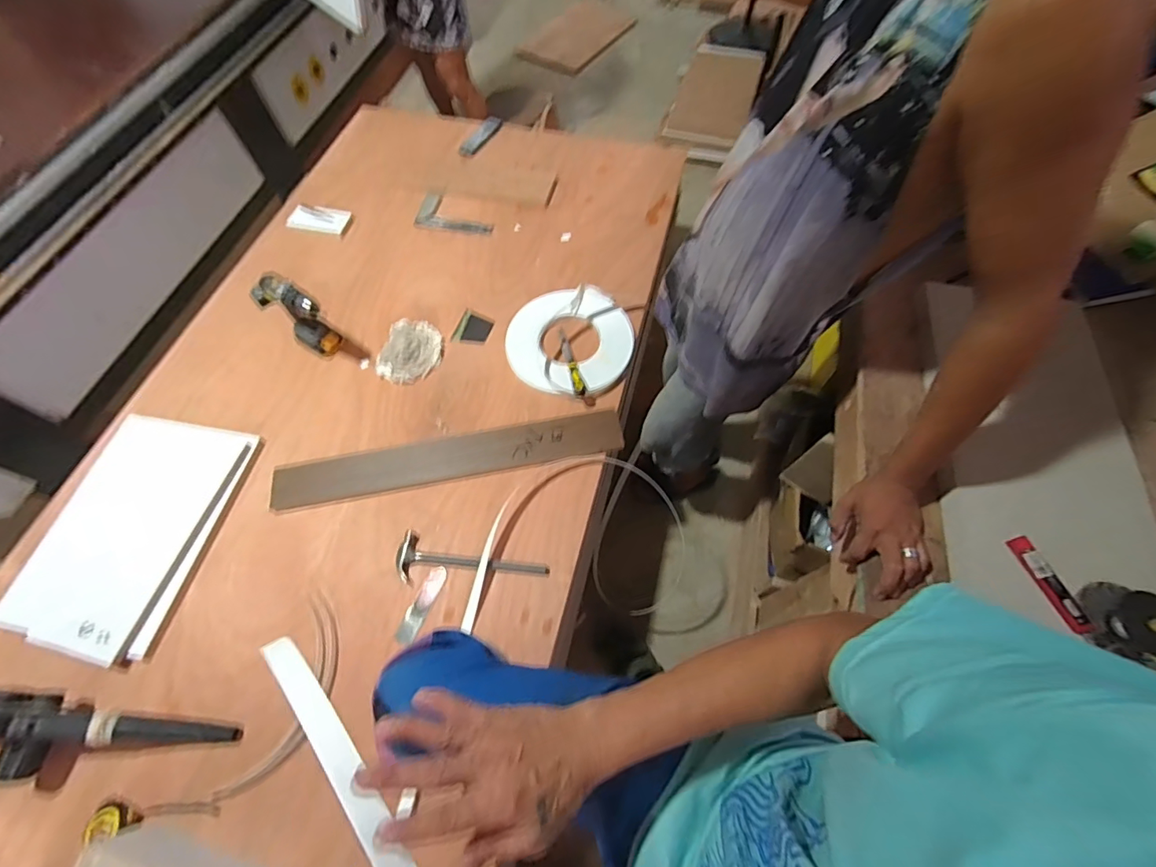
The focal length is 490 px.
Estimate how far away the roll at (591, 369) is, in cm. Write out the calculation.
Opposite edges: (505, 339), (635, 339)
True size across the line of sight ≈ 34.0 cm
Size in pixels = 635 − 505 = 130 px
Distance from the camera = focal length × true size ÷ size in pixels = 490 × 34.0 ÷ 130 = 128.2 cm
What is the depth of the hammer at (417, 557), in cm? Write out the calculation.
Opposite edges: (403, 538), (548, 576)
True size across the line of sight ≈ 31.6 cm
Size in pixels = √((548 − 403)² + (576 − 538)²) = 150 px
Distance from the camera = focal length × true size ÷ size in pixels = 490 × 31.6 ÷ 150 = 103.2 cm
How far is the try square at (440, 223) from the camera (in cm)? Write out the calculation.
Opposite edges: (414, 218), (493, 228)
True size across the line of sight ≈ 24.9 cm
Size in pixels = √((493 − 414)² + (228 − 218)²) = 80 px
Distance from the camera = focal length × true size ÷ size in pixels = 490 × 24.9 ÷ 80 = 152.5 cm
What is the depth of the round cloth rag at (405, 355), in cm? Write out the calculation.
Opposite edges: (376, 357), (442, 357)
True size across the line of sight ≈ 17.6 cm
Size in pixels = 442 − 376 = 66 px
Distance from the camera = focal length × true size ÷ size in pixels = 490 × 17.6 ÷ 66 = 130.7 cm
